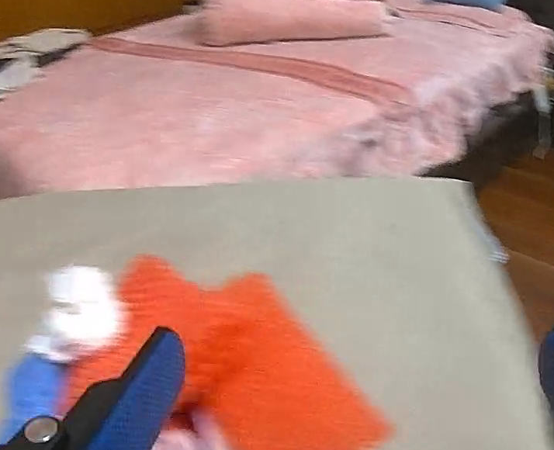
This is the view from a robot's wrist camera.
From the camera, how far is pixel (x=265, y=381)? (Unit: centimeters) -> ~21.7 cm.
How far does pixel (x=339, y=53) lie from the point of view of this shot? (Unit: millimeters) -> ~1243 mm.
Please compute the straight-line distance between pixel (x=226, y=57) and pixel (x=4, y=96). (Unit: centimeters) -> ~69.8 cm.
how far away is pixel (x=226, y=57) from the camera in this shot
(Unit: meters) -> ~1.281 m.
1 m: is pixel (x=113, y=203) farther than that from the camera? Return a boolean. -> False
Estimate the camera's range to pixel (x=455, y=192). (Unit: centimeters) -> ~49.4 cm.
